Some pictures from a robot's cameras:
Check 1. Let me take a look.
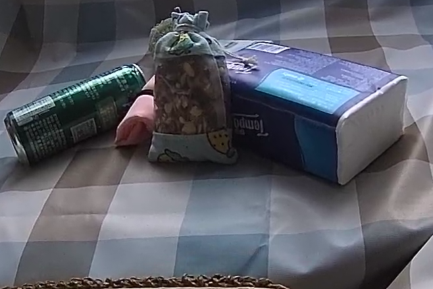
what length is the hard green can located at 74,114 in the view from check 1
13.8 centimetres

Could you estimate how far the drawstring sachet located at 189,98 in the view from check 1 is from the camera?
37.9 centimetres

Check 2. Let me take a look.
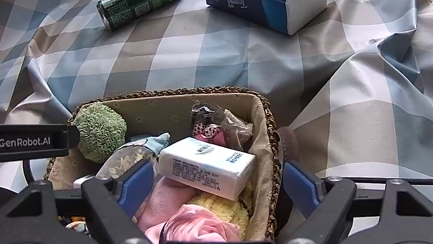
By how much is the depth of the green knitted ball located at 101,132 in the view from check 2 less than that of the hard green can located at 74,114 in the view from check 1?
16.7 centimetres

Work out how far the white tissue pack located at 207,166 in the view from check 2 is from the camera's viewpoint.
22.7 centimetres

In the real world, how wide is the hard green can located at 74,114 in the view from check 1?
5.5 centimetres

